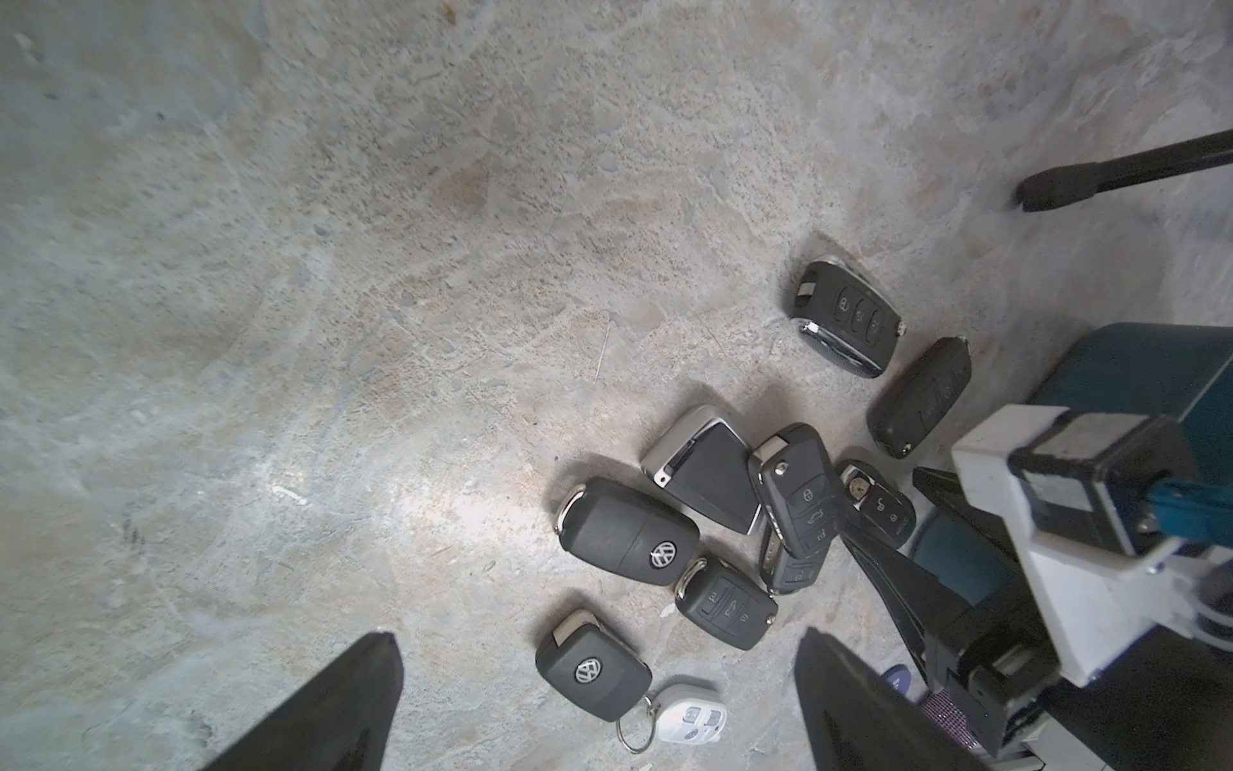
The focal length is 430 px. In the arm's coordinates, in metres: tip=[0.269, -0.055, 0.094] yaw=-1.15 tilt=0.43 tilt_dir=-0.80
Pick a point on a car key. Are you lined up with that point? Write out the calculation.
Car key: pixel (623, 531)
Where the gripper would land: (515, 476)
Offset right in the picture ≈ 0.039 m
Offset up in the picture ≈ -0.024 m
Picture right, in the arm's axes = (cos(yaw), sin(yaw)) = (cos(-1.15), sin(-1.15)) = (0.408, -0.913)
Picture up, in the arm's axes = (-sin(yaw), cos(yaw)) = (0.913, 0.408)
Move = offset right × picture right + offset up × picture up = 0.039 × (0.408, -0.913) + (-0.024) × (0.913, 0.408) = (-0.006, -0.045) m
New position = tip + move = (0.269, -0.055) + (-0.006, -0.045) = (0.263, -0.100) m
Length of the move = √((-0.006)² + (-0.045)²) = 0.045 m
Lined up (within 0.02 m)? 0.045 ≥ 0.02, so no
